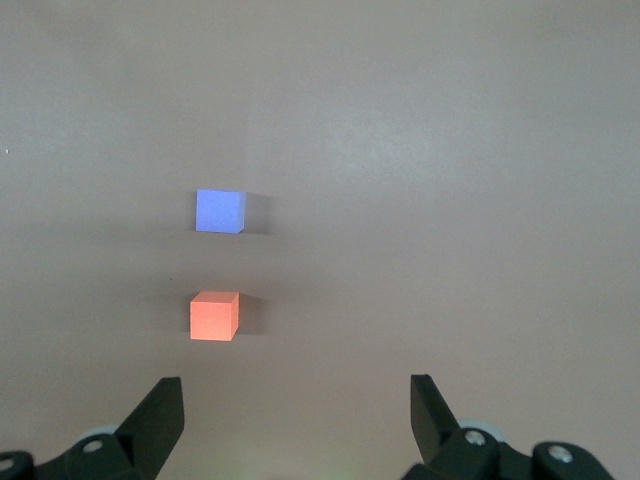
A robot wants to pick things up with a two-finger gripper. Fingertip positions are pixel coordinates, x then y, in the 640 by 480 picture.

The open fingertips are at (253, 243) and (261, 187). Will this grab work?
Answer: No

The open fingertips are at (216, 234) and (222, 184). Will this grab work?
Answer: Yes

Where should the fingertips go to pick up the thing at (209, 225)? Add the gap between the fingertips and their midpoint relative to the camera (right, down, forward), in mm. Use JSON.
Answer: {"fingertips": [[195, 207], [249, 211]], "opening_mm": 82, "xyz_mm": [-151, -48, 587]}

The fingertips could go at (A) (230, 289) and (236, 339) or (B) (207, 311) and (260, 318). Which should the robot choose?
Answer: A

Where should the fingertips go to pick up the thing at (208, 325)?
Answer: [[188, 322], [244, 327]]

